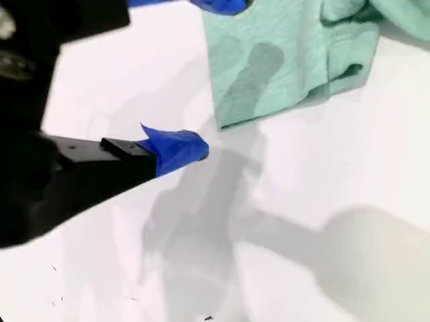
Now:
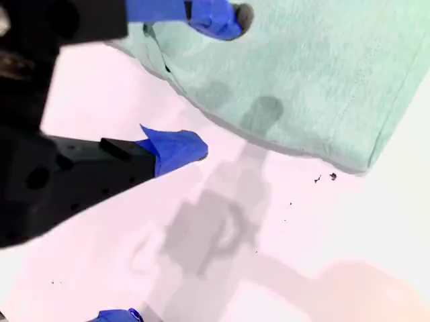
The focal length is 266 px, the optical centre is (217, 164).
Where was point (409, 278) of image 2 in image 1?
out of view
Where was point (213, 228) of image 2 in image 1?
out of view
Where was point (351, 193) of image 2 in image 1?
out of view
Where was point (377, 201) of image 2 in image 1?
out of view
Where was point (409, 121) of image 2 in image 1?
out of view
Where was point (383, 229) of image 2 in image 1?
out of view
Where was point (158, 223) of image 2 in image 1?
out of view
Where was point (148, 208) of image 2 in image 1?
out of view
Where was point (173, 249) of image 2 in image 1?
out of view
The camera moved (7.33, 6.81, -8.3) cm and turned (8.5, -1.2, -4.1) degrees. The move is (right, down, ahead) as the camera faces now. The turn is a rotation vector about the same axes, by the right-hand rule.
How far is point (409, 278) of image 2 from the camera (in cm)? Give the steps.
In image 1: out of view, so can't triangulate
Depth ~ 8.1 cm
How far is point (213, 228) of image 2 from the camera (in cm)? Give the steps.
In image 1: out of view, so can't triangulate
Depth ~ 12.5 cm
